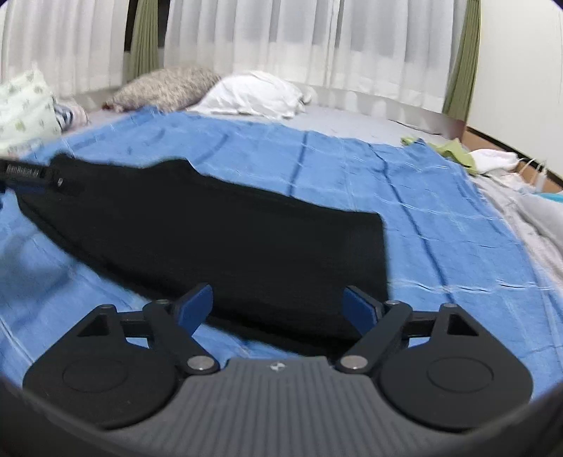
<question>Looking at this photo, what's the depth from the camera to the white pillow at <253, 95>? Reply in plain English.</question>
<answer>About 103.6 cm from the camera.</answer>
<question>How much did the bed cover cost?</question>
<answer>Can't tell from the photo.</answer>
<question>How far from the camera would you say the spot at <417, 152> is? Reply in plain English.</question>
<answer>The spot at <417, 152> sits about 68.3 cm away.</answer>
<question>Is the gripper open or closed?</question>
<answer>It's open.</answer>
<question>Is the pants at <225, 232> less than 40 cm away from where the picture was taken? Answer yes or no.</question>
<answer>yes</answer>
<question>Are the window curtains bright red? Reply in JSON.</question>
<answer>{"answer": "No, they are white or pale sheer curtains with green ones beside them."}</answer>
